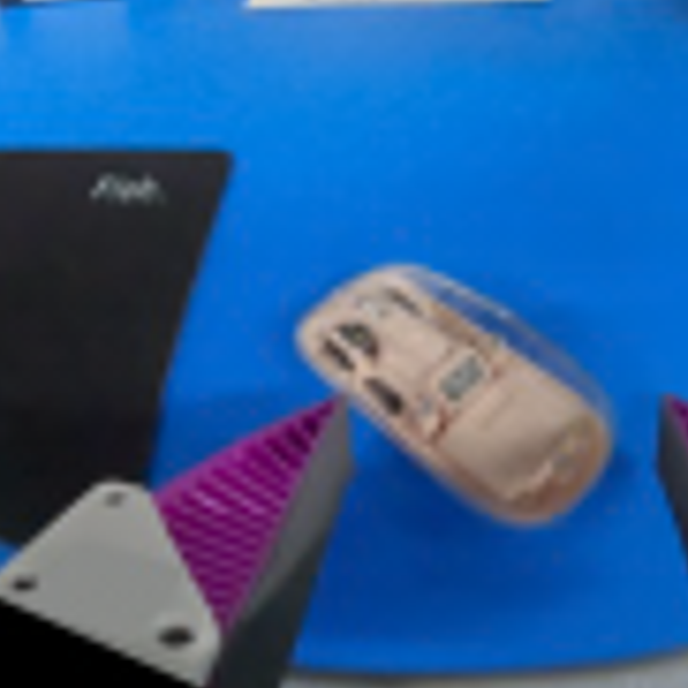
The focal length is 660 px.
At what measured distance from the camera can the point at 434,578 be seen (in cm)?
18.9

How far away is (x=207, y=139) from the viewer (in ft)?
1.067

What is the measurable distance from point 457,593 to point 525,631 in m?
0.023

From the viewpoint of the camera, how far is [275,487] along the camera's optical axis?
129 mm

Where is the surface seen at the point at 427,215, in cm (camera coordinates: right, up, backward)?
(3.5, 5.5, -27.7)

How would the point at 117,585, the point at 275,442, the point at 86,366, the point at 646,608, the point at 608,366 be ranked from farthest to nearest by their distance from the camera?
the point at 86,366 → the point at 608,366 → the point at 646,608 → the point at 275,442 → the point at 117,585

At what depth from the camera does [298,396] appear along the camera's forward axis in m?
0.232

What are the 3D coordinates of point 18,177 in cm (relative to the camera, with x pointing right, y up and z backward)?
(-18.1, 7.5, -32.2)

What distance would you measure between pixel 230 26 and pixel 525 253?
0.267m

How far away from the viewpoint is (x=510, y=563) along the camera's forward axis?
188mm

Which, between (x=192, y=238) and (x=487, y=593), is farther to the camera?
(x=192, y=238)

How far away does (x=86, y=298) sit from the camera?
0.266 meters

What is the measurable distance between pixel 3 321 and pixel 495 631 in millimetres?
223

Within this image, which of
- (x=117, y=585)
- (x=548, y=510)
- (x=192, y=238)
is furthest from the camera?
(x=192, y=238)

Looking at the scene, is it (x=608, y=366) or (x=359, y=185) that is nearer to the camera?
(x=608, y=366)

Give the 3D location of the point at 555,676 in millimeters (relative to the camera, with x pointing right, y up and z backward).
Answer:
(53, -102, -169)

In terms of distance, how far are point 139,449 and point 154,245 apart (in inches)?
3.87

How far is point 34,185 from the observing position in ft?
1.038

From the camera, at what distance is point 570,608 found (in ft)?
0.578

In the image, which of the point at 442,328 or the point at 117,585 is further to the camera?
the point at 442,328

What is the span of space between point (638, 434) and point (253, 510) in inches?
5.48

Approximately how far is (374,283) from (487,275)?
1.76 inches

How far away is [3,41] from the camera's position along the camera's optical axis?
1.421 feet
